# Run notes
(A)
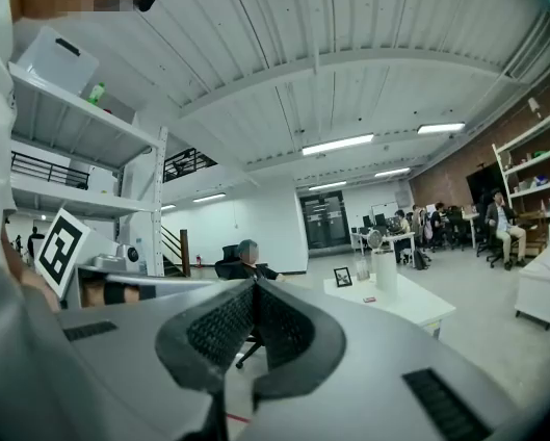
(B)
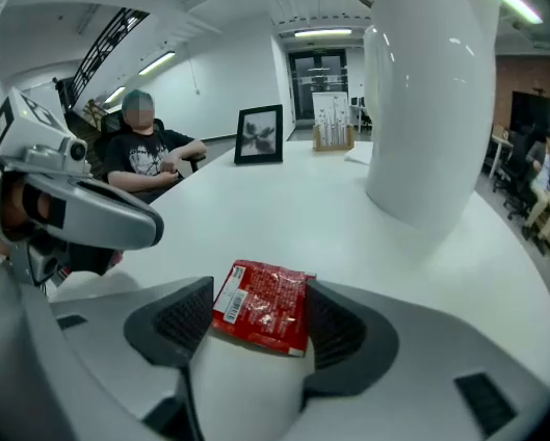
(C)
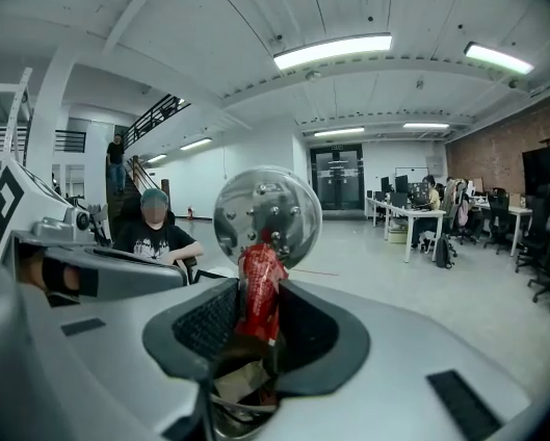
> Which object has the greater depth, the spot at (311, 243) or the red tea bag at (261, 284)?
the spot at (311, 243)
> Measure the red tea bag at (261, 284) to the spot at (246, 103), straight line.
approx. 343 cm
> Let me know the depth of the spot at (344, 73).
approx. 153 cm
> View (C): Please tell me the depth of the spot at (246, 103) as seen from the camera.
approx. 256 cm
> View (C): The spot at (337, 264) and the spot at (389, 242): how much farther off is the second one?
approx. 53 cm
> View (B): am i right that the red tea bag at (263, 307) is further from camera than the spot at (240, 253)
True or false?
false
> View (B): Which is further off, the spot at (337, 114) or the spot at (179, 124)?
the spot at (179, 124)
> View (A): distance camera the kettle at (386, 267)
approx. 88 cm
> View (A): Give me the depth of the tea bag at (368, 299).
approx. 83 cm
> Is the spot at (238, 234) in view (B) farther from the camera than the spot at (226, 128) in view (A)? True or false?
false
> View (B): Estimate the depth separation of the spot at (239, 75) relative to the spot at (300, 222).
approx. 225 cm
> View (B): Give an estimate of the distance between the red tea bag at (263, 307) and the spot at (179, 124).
approx. 489 cm
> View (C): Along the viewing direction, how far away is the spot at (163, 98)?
approx. 296 cm
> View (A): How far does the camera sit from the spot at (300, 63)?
approx. 113 cm
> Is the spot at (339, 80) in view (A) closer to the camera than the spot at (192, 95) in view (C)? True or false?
true
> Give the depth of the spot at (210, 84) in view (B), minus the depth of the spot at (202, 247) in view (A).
-245 cm
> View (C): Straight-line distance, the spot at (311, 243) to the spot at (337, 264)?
approx. 251 cm
